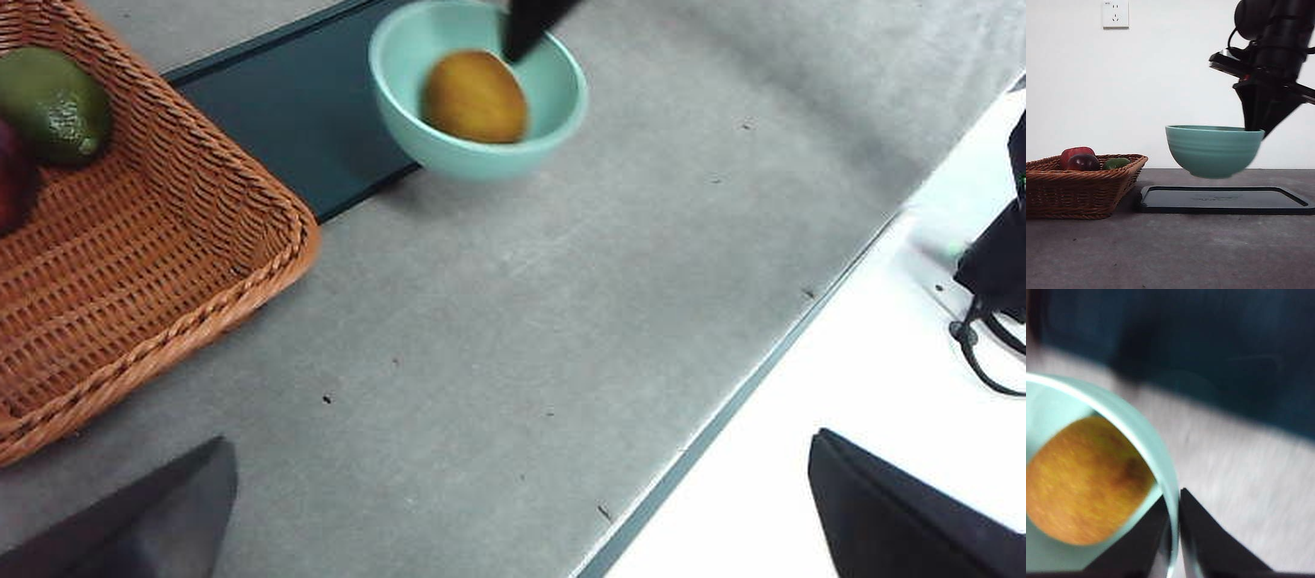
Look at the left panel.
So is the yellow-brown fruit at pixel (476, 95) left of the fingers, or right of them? Left.
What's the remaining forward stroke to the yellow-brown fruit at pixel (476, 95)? 14.8 in.
